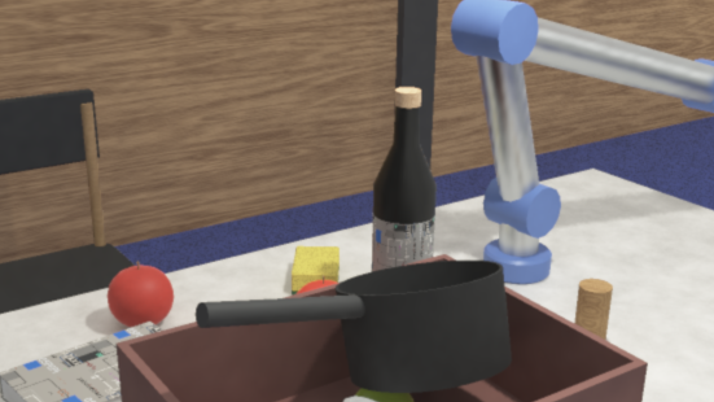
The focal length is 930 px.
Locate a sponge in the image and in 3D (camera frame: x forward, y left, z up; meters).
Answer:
(314,265), at (1.264, 0.058, -0.087)

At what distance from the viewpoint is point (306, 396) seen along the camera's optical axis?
101.0 cm

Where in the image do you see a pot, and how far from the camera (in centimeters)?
(401,324), 85.7 centimeters

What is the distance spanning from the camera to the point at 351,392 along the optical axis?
1019 millimetres

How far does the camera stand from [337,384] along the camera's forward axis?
1033 mm

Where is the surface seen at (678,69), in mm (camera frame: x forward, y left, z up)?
(1300, -448, 183)

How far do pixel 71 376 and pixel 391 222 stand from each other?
0.397 m

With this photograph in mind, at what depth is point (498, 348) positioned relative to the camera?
88.8cm

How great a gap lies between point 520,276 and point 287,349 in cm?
42.7

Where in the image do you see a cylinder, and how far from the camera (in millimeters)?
(594, 306), 1093 millimeters

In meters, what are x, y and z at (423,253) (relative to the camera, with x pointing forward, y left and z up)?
(1.115, -0.080, -0.063)

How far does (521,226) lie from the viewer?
4.141 feet

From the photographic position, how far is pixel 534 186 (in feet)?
4.130

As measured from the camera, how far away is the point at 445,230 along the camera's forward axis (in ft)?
4.853

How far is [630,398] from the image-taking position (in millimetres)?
858
